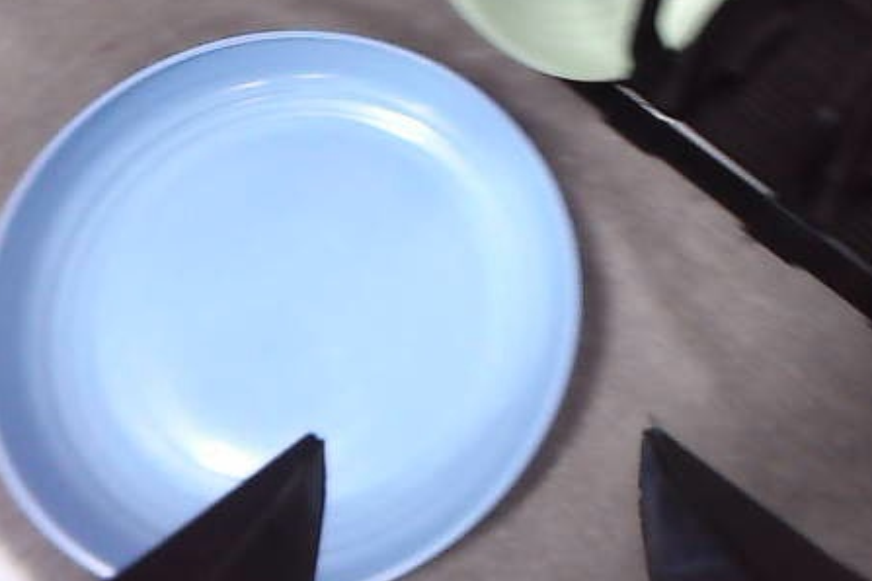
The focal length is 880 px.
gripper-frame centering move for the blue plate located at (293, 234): left by 0.069m, down by 0.039m
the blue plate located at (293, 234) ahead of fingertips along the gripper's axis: 0.199m
